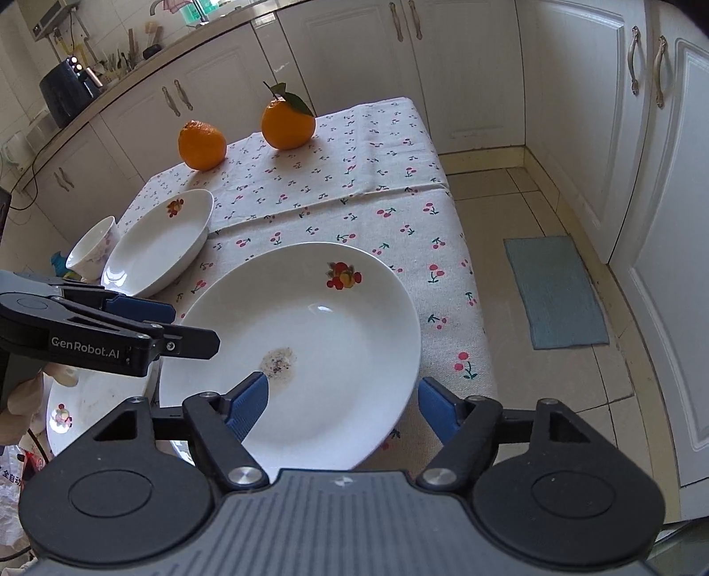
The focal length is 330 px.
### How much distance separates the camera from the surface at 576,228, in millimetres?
810 mm

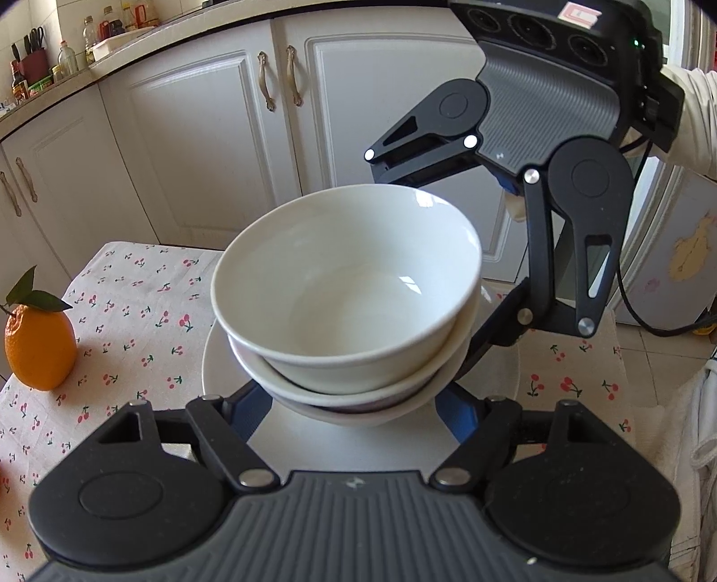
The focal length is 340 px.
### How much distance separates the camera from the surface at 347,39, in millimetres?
505 mm

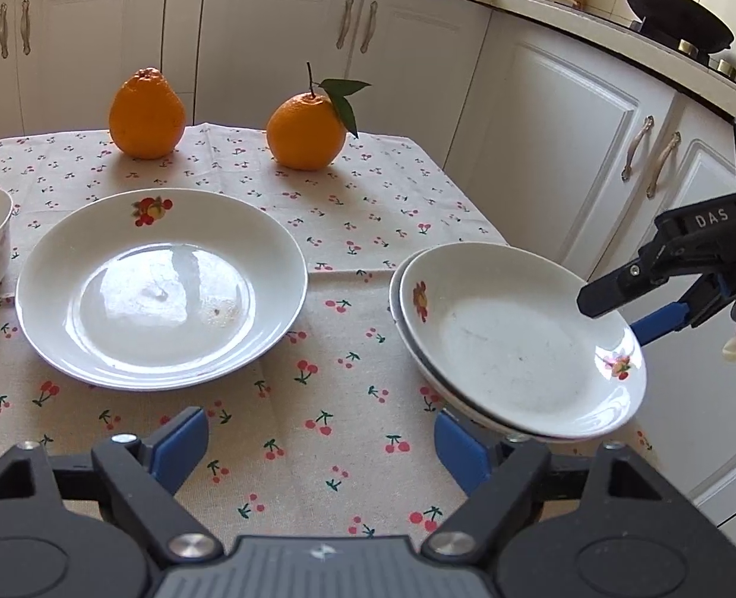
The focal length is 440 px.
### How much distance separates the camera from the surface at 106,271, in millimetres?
266 mm

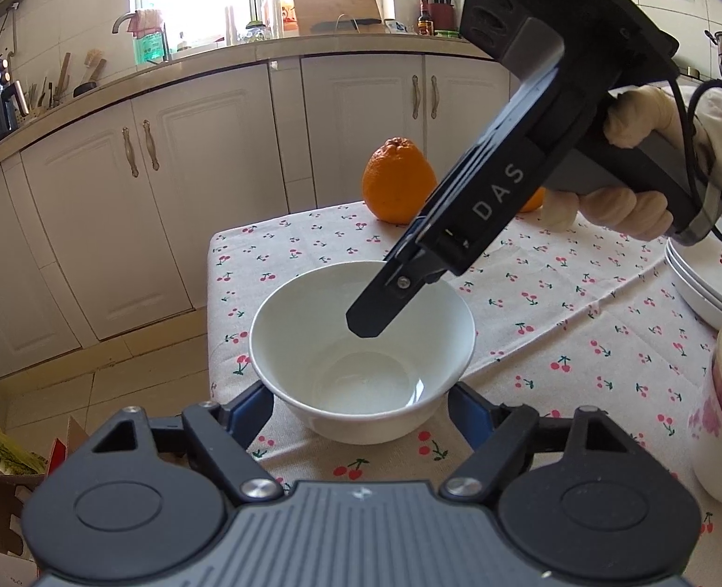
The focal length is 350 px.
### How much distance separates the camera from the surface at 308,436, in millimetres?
174 mm

